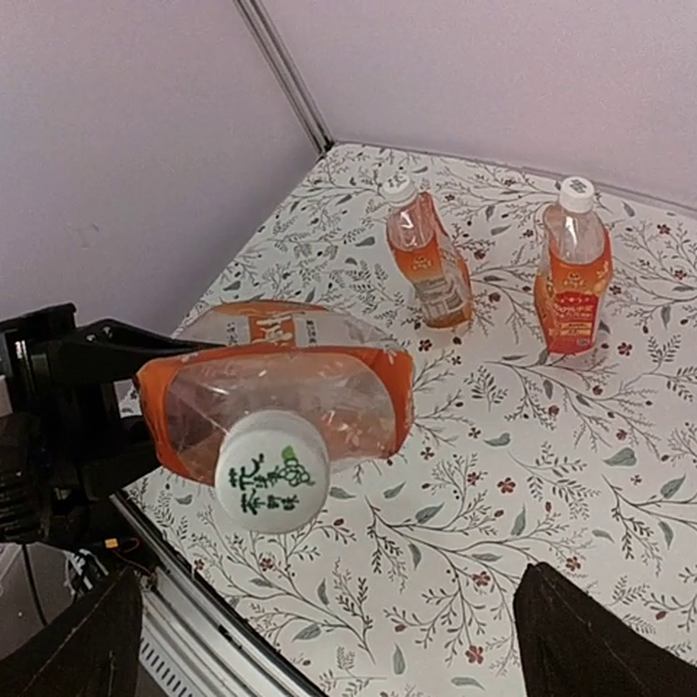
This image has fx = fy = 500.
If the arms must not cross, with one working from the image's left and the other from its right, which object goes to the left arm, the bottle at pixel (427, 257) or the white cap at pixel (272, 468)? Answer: the white cap
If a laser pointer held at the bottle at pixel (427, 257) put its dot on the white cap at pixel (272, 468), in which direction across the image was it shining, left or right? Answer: left
